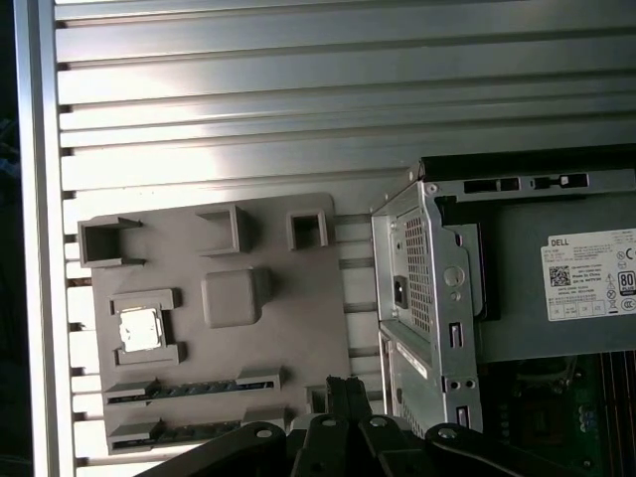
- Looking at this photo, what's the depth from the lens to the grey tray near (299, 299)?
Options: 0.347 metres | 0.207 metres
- 0.347 metres
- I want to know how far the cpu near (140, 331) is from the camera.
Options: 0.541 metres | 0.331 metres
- 0.331 metres
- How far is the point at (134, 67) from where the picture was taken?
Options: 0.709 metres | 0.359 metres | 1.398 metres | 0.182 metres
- 0.359 metres
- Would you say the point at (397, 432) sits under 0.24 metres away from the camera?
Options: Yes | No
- Yes
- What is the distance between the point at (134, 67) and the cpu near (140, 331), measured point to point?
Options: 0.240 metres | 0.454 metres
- 0.240 metres
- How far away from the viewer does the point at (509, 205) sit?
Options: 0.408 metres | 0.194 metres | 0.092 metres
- 0.194 metres
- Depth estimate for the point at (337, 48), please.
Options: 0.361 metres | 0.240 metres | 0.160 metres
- 0.361 metres
